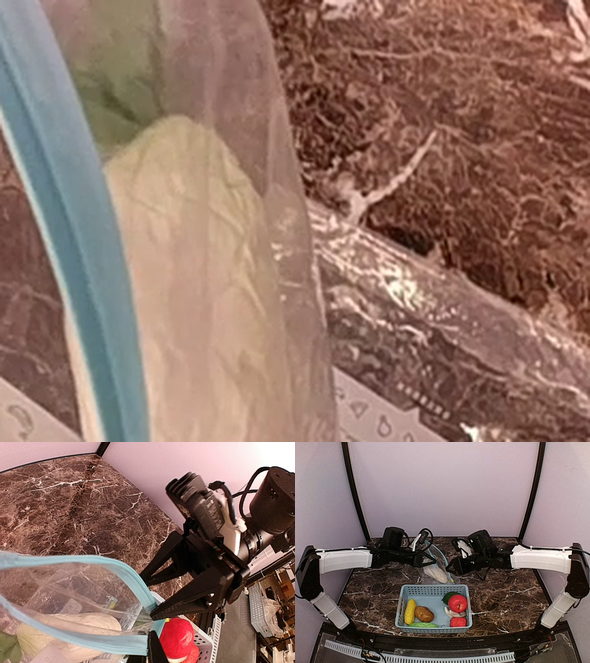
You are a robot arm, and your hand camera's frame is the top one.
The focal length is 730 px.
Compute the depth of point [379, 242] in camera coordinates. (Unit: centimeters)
29.2 cm or so.
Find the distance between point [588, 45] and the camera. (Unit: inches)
12.1 in or so.
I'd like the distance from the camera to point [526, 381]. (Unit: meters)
Roughly 0.250 m.
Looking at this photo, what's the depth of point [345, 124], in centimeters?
32.3 cm, roughly.
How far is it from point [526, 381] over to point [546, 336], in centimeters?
Close to 1.8 cm.
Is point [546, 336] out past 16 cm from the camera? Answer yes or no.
Yes
